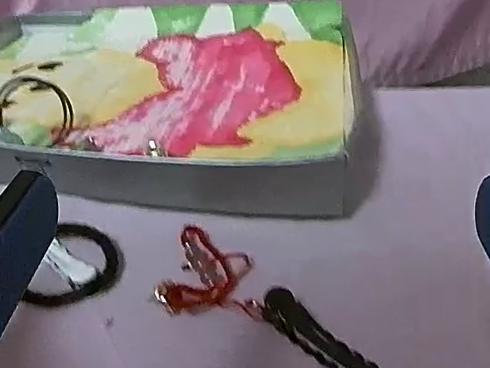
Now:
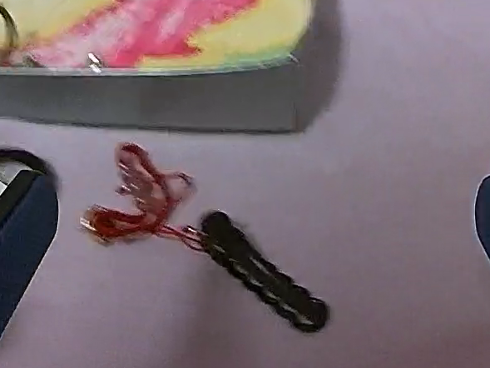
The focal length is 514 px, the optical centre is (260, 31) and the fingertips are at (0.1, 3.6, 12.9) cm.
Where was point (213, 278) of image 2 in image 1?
[272, 343]
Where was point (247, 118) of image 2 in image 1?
[297, 205]
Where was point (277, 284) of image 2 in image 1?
[333, 349]
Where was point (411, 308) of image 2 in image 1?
out of view
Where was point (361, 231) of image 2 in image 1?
[404, 304]
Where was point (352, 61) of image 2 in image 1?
[390, 154]
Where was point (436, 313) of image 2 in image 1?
out of view
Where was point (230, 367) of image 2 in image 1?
out of view
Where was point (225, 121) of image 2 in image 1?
[277, 208]
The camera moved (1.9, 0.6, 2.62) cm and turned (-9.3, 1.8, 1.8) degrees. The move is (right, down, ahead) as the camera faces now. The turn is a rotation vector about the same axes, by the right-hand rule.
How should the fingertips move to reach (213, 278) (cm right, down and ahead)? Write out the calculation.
Match in image 1: (272, 343)
Lens distortion: too large to triangulate
Depth ≈ 16.1 cm
Right of the camera ≈ -1.6 cm
Down from the camera ≈ 8.5 cm
Offset = (right, down, depth) - fingertips = (-1.6, 8.5, 16.1) - (0.1, 3.6, 12.9) = (-1.7, 4.9, 3.2) cm
Between the fingers? no
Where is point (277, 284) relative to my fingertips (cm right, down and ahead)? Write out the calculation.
Match in image 1: (333, 349)
Lens distortion: too large to triangulate
Depth ≈ 15.4 cm
Right of the camera ≈ 0.6 cm
Down from the camera ≈ 8.3 cm
Offset = (right, down, depth) - fingertips = (0.6, 8.3, 15.4) - (0.1, 3.6, 12.9) = (0.5, 4.7, 2.5) cm
Between the fingers? no
